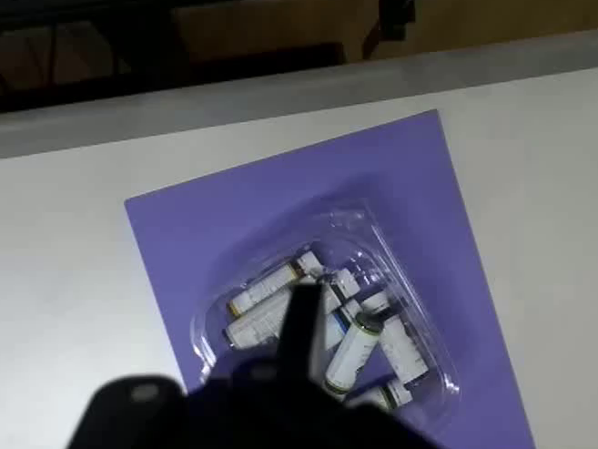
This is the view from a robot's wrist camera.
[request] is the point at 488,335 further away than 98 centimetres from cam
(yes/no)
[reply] No
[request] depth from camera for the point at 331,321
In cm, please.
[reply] 52.3
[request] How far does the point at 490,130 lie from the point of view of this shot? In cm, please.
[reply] 55.2
